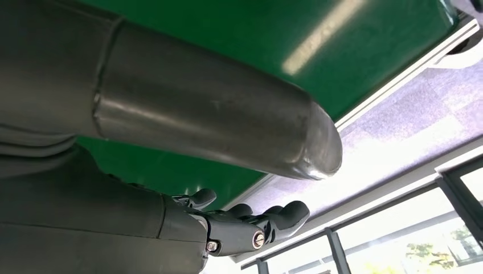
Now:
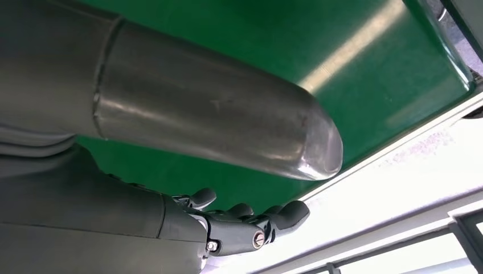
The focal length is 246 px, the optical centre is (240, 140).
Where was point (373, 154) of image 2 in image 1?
[368, 99]
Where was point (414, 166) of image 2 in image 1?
[403, 126]
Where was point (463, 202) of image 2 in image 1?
[448, 158]
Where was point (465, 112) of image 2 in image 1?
[450, 47]
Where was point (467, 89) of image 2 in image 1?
[452, 24]
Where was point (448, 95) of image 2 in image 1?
[435, 31]
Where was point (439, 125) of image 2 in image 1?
[427, 63]
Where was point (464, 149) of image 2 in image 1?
[448, 105]
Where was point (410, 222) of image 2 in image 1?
[401, 181]
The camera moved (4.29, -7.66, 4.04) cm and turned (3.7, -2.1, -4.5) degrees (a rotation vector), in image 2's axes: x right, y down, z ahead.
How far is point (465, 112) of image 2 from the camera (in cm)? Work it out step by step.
In image 1: (450, 47)
Lens distortion: small
Corrected for the turn = (450, 47) rotated by (-3.7, 2.1, 4.5) degrees = (468, 79)
Shift in y = 79 − 112 = -33 px
Pixels from centre = 79 − 140 = -61 px
Depth = (focal length × move down − pixels from centre × move ahead) ÷ shift = (246 × (-7.66) − (-61) × 4.04) ÷ (-33) = (-1884.36 − (-246.44)) ÷ (-33) = -1637.92 ÷ (-33) = 49.6 cm
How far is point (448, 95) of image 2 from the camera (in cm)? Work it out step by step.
In image 1: (435, 31)
Lens distortion: small
Corrected for the turn = (435, 31) rotated by (-3.7, 2.1, 4.5) degrees = (453, 62)
Shift in y = 62 − 95 = -33 px
Pixels from centre = 62 − 140 = -78 px
Depth = (focal length × move down − pixels from centre × move ahead) ÷ shift = (246 × (-7.66) − (-78) × 4.04) ÷ (-33) = (-1884.36 − (-315.12)) ÷ (-33) = -1569.24 ÷ (-33) = 47.6 cm
